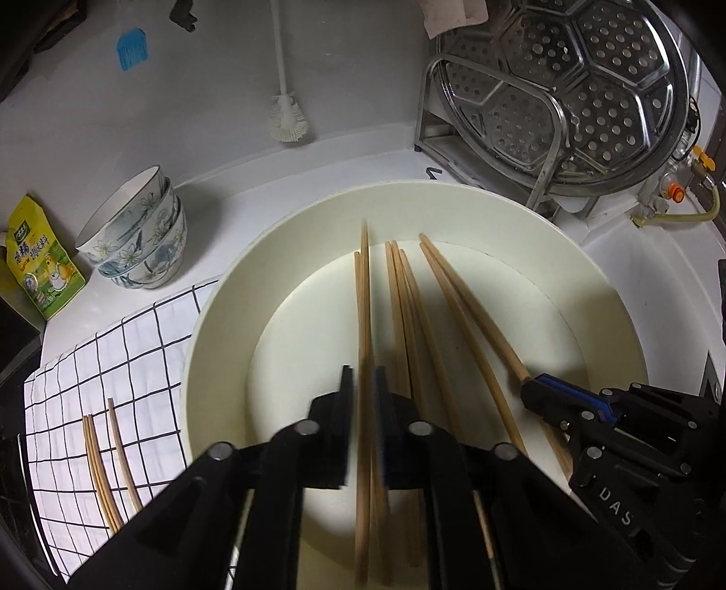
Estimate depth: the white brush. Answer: 10.3 in.
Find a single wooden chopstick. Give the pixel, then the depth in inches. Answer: 364,318, 7.6 in
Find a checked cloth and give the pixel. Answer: 136,345
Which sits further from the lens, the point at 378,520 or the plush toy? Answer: I can't find the plush toy in this picture.
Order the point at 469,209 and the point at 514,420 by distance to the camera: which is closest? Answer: The point at 514,420.
